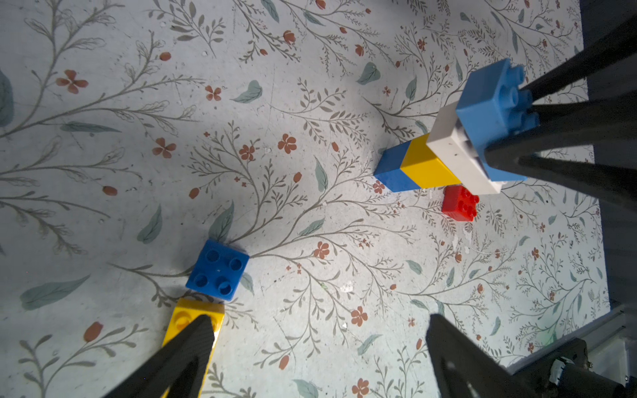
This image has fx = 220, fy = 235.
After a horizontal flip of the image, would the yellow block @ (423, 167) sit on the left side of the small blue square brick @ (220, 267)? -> yes
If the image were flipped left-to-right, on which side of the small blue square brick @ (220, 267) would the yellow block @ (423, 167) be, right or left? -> left
